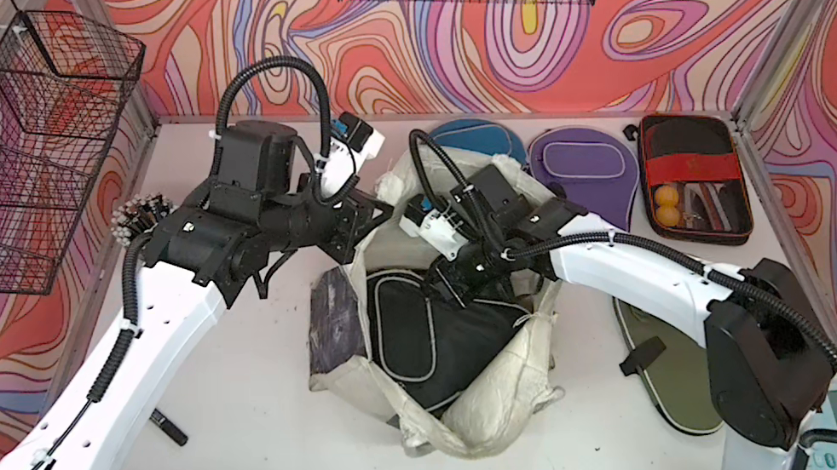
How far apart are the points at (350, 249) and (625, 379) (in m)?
0.498
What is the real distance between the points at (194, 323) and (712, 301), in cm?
41.2
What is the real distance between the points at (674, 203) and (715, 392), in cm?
58.8
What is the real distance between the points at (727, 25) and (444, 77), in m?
0.515
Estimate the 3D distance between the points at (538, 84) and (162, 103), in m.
0.737
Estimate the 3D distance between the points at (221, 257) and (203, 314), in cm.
4.6
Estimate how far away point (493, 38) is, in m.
1.136
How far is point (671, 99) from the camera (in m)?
1.248
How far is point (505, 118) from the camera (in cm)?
125.5
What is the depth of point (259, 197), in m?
0.548
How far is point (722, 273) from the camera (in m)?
0.518
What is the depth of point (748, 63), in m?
1.174
